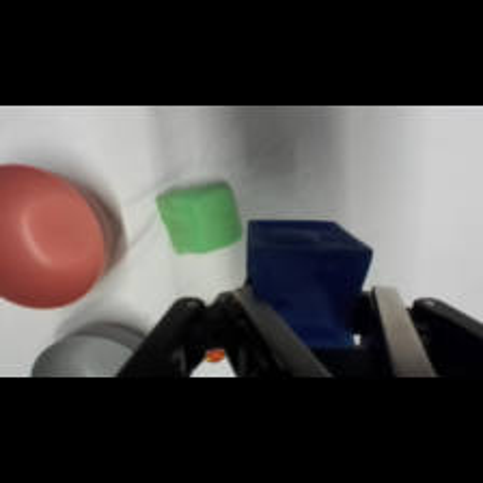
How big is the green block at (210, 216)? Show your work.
Real size ~ 9.1 cm
Edges: (167, 227), (236, 210)
Apparent size = sqrt((236 - 167)**2 + (227 - 210)**2) = 71 px
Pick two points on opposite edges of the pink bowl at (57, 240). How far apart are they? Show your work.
Real size ~ 16.2 cm
Edges: (56, 177), (56, 307)
Apparent size = 307 - 177 = 130 px
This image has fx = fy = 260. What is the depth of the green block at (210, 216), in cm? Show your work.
Distance = focal length * real size / apparent size = 260 * 9.1 / 71 = 33.3 cm
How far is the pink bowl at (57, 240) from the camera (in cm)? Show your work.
Distance = focal length * real size / apparent size = 260 * 16.2 / 130 = 32.4 cm
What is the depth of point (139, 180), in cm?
33.5
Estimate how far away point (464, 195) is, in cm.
33.3
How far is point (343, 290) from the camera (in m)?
0.117
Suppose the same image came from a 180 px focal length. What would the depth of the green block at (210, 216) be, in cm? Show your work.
Distance = focal length * real size / apparent size = 180 * 9.1 / 71 = 23.1 cm
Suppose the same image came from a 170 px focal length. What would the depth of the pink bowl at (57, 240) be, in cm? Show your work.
Distance = focal length * real size / apparent size = 170 * 16.2 / 130 = 21.2 cm
